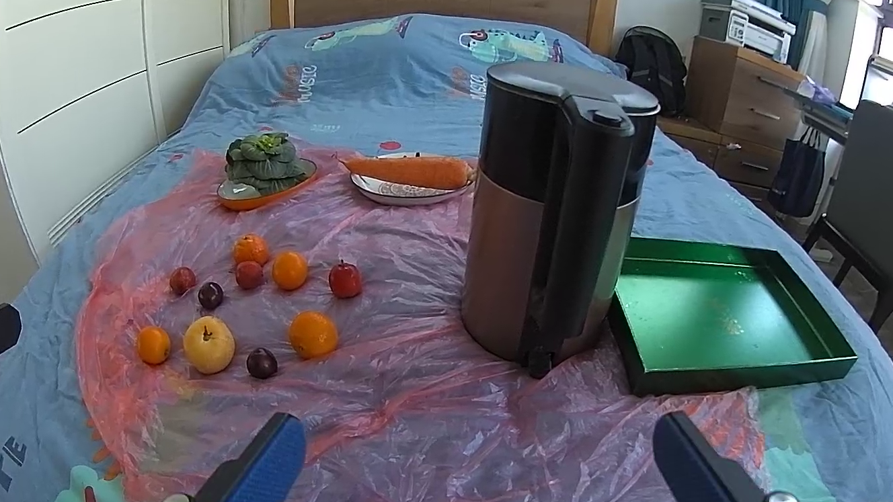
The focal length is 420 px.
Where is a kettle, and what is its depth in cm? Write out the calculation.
Pixel: (530, 282)
Endpoints: (473, 203), (629, 237)
Span in pixels = √((629 − 473)² + (237 − 203)²) = 160 px
True span ≈ 12.5 cm
Depth = focal length × true span ÷ span in pixels = 420 × 12.5 ÷ 160 = 32.8 cm
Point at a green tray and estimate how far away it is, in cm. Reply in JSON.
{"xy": [701, 318], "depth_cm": 40.7}
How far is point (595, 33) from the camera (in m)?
1.512
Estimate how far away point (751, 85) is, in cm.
132.6
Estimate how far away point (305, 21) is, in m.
1.435
